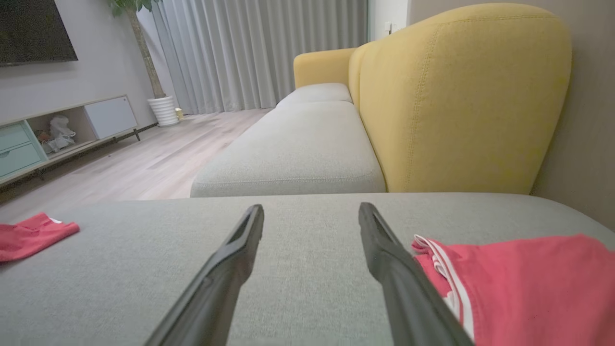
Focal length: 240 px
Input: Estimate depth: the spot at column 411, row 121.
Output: Depth: 49.9 centimetres.
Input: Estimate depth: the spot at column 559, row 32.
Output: Depth: 38.4 centimetres.
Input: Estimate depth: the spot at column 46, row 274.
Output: Depth: 32.6 centimetres.
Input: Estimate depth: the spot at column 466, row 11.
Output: Depth: 41.3 centimetres.
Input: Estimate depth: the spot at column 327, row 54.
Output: Depth: 259.8 centimetres.
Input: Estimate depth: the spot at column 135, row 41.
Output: Depth: 297.2 centimetres.
